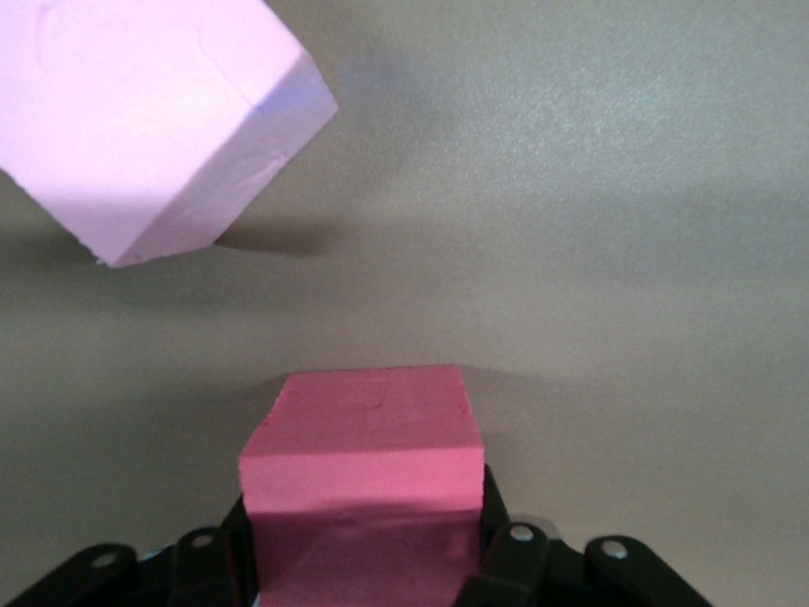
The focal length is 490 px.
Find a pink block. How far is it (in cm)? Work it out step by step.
Position in the image: (360, 468)
Endpoints: (242, 486), (482, 486)
Apparent size = 482 − 242 = 240 px
Actual size ≈ 5.8 cm
Distance = focal length × actual size ÷ apparent size = 490 × 5.8 ÷ 240 = 11.8 cm
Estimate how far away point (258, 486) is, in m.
0.12
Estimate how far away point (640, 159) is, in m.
0.16
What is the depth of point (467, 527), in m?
0.12
